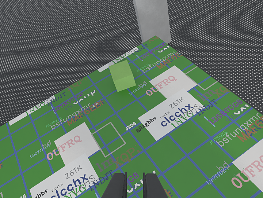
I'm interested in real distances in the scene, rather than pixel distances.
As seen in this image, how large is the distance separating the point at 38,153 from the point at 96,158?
0.323ft

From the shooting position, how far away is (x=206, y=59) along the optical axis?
1.676 metres

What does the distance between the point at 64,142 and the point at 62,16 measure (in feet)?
7.792

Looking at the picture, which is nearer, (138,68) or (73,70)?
(138,68)

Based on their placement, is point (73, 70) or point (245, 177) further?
point (73, 70)

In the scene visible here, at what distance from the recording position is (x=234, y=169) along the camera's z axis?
29.4 cm

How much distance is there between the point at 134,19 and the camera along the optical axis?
7.087 feet

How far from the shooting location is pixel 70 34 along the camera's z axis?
2235 millimetres

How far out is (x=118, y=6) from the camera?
2.367 metres

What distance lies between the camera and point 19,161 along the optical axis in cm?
36.8

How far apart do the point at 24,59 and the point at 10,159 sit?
1.975 m

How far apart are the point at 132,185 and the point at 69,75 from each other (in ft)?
5.479

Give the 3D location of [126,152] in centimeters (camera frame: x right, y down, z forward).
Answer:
(-0.8, 7.6, 34.0)

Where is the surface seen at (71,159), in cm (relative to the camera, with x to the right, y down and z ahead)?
(-8.8, 9.0, 35.1)

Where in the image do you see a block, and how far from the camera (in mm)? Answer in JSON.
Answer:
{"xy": [122, 75], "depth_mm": 397}

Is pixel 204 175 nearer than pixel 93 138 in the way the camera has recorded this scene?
Yes

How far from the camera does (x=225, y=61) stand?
5.347ft

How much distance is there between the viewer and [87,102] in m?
0.413
